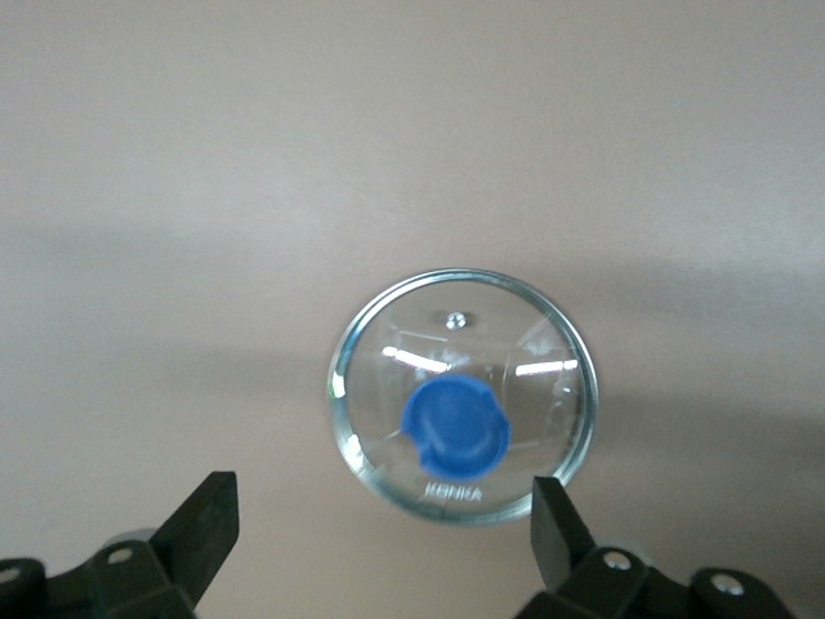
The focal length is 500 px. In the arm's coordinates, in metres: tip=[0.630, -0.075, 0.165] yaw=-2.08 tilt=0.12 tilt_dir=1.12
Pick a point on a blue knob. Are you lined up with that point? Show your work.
Blue knob: pixel (454, 419)
Where the gripper would land: (423, 406)
Error right in the image ≈ 0.017 m
Error up in the image ≈ -0.006 m
Image right, in the arm's axes = (cos(yaw), sin(yaw)) = (cos(-2.08), sin(-2.08)) = (-0.487, -0.873)
Image up, in the arm's axes = (-sin(yaw), cos(yaw)) = (0.873, -0.487)
Move = error right × image right + error up × image up = 0.017 × (-0.487, -0.873) + (-0.006) × (0.873, -0.487) = (-0.014, -0.012) m
New position = tip + move = (0.630, -0.075) + (-0.014, -0.012) = (0.616, -0.087) m
Distance to move = √((-0.014)² + (-0.012)²) = 0.018 m
Lined up (within 0.02 m)? 0.018 < 0.02, so yes
